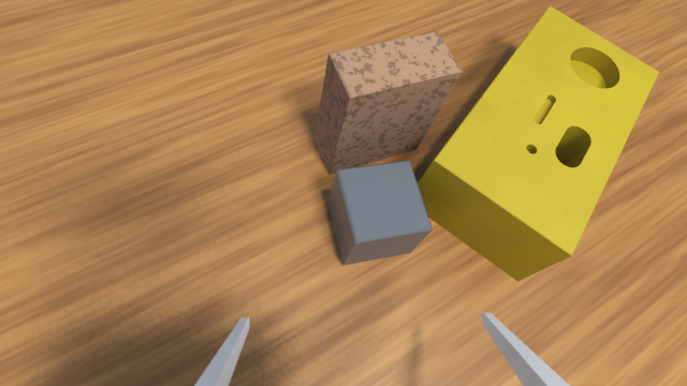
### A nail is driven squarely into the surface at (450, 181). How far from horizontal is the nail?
0°

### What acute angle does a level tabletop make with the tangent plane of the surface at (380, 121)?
90°

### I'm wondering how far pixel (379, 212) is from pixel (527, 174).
7cm

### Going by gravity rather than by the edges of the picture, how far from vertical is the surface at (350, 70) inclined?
90°

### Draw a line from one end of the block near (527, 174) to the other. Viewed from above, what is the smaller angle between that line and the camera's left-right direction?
54°

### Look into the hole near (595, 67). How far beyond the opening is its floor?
1cm

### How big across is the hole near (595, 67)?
3cm

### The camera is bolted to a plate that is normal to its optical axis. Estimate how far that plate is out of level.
27°

